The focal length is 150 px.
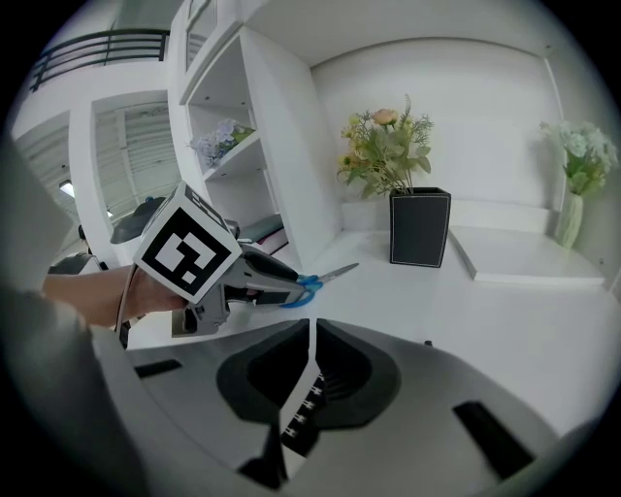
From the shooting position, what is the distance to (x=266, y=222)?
0.427 metres

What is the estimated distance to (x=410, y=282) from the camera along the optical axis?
19.1cm

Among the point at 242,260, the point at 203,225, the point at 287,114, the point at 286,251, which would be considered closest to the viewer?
the point at 203,225

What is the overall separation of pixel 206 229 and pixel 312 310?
0.525 feet

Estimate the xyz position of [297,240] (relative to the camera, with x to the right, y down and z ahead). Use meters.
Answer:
(-0.030, -0.015, 0.267)

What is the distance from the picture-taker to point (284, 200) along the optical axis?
0.234 m

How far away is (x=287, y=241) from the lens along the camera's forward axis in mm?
402

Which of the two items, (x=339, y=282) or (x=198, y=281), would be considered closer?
(x=198, y=281)

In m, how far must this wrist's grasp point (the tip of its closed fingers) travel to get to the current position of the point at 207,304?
0.094

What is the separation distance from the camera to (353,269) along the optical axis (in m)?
0.255

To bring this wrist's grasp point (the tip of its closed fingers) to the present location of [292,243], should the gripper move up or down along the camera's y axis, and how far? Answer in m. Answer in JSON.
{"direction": "up", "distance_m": 0.063}

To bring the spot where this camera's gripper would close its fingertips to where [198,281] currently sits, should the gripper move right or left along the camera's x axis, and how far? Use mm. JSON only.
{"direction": "left", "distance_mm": 82}

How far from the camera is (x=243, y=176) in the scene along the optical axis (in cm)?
42.1

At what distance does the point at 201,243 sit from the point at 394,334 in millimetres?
196

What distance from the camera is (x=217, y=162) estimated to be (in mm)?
257

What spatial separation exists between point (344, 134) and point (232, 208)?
0.370 m

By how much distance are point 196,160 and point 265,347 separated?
0.485 metres

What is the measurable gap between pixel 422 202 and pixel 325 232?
222mm

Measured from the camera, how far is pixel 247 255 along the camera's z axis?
0.187m

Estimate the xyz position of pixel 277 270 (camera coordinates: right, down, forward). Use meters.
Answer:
(-0.054, 0.033, 0.216)

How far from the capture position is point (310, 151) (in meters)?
0.283

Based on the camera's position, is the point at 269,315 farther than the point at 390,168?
No

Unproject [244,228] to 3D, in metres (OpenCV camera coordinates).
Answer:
(-0.217, -0.062, 0.430)

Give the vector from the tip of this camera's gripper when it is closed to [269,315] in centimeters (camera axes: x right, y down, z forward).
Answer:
(-5.7, 4.4, 8.9)

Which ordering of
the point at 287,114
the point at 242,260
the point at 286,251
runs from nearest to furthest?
the point at 242,260 → the point at 287,114 → the point at 286,251

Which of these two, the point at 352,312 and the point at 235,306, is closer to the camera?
the point at 352,312

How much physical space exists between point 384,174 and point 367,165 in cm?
3.8
